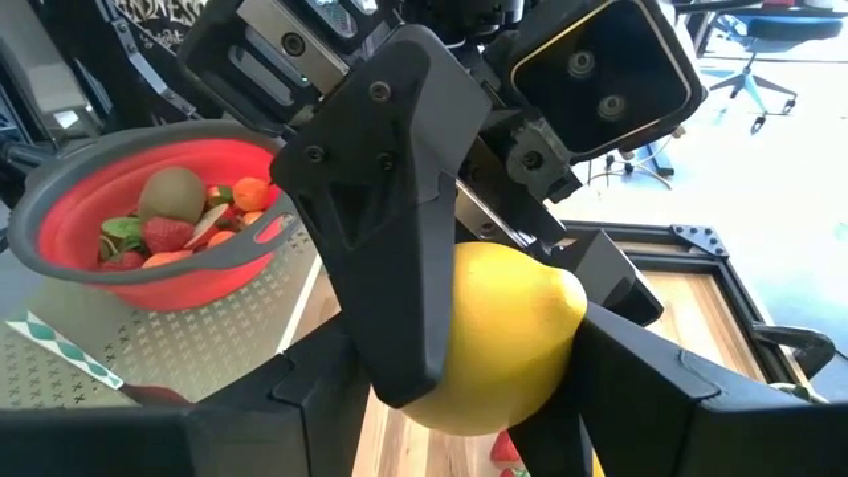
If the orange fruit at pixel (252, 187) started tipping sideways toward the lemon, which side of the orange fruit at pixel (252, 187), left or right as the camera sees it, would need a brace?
right

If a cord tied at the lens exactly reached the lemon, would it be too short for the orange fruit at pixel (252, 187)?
yes

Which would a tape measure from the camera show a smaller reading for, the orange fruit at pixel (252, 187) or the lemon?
the lemon

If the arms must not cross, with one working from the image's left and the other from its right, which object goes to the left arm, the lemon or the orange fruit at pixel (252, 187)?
the orange fruit

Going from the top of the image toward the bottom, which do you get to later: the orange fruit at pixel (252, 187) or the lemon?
the lemon

